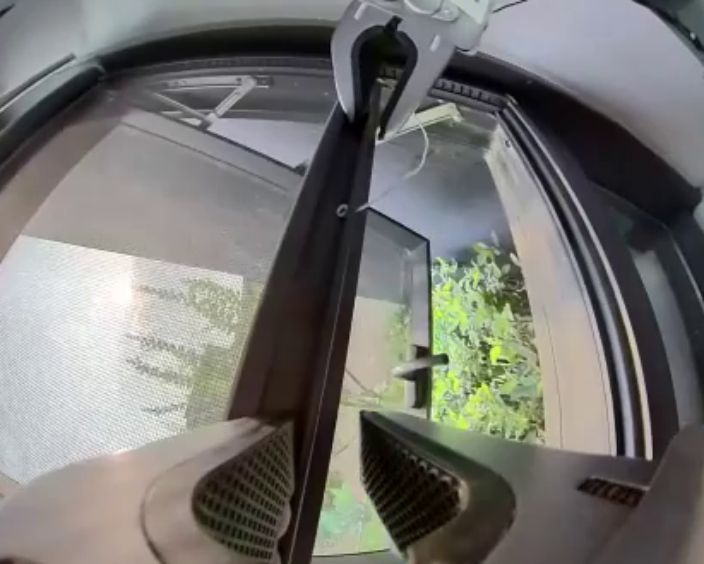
Comparing the spot at (254, 165) with the bar located at (322, 294), the nearer to the camera is the bar located at (322, 294).
How much farther the spot at (393, 189) is than the spot at (487, 129) from the camera: 20 centimetres.
The segment joining the bar located at (322, 294) and the spot at (477, 208) has a length of 63 centimetres.
The depth of the spot at (379, 134) is 22 centimetres.
